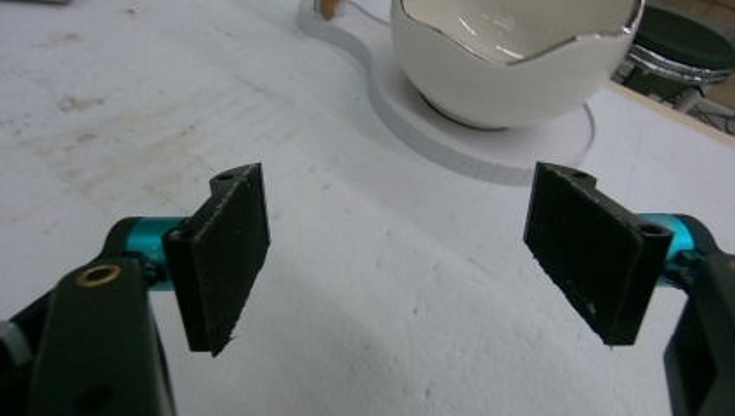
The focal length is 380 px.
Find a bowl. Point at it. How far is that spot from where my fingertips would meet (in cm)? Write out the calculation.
Where the fingertips would meet: at (396, 229), depth ≈ 11.2 cm
Bowl: at (524, 80), depth ≈ 18.7 cm
Forward = object depth − fingertip depth = 18.7 − 11.2 = 7.5 cm
Right of the fingertips ≈ 7.0 cm
Down from the fingertips ≈ -7.0 cm
Distance = √(forward² + right² + down²) = √(7.5² + 7.0² + (-7.0)²) = 12.4 cm
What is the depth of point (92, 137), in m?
0.194
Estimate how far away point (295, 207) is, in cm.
18.9
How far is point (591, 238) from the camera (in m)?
0.083
